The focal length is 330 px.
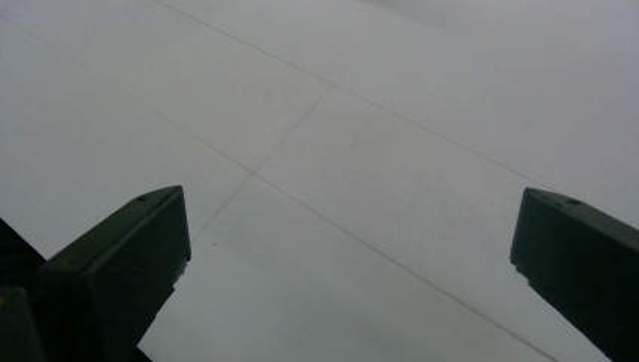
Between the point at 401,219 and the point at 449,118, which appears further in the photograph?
the point at 449,118

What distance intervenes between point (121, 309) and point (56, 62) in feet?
0.951

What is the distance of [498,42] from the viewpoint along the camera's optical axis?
26.4 centimetres

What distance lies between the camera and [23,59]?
0.867 feet

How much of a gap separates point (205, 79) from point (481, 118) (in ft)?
0.667

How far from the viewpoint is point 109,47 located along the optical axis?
0.884ft

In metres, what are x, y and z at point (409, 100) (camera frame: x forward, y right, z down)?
(0.236, 0.065, -0.058)

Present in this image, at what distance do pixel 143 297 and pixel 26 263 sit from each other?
17.0 centimetres

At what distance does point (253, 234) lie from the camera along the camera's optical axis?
18.8 cm

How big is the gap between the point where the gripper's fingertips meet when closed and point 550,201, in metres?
0.058

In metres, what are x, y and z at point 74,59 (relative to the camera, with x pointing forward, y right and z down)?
(0.263, -0.198, -0.098)

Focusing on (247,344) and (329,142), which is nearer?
(247,344)

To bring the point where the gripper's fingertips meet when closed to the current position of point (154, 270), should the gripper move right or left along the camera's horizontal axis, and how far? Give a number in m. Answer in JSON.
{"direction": "left", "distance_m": 0.046}

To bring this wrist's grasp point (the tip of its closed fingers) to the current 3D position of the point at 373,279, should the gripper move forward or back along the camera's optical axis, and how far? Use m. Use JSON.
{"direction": "forward", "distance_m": 0.062}

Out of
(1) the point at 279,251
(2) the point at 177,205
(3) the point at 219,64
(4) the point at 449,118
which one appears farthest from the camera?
(3) the point at 219,64

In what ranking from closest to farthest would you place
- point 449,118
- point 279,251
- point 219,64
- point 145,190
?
1. point 279,251
2. point 145,190
3. point 449,118
4. point 219,64

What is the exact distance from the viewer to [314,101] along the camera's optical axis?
0.236 meters

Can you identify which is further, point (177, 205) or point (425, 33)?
point (425, 33)

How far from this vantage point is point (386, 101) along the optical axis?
0.235m

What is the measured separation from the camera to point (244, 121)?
9.01 inches

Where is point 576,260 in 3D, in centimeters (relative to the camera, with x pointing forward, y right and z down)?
(7.3, 5.8, 1.8)

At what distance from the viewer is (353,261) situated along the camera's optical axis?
0.179 meters

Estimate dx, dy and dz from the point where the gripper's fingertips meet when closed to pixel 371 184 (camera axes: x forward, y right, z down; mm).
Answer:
(90, 24, -4)

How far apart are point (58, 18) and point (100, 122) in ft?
0.461

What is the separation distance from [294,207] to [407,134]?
0.298 feet

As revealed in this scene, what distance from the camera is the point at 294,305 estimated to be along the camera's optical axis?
0.553 feet

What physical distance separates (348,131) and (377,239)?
0.077 metres
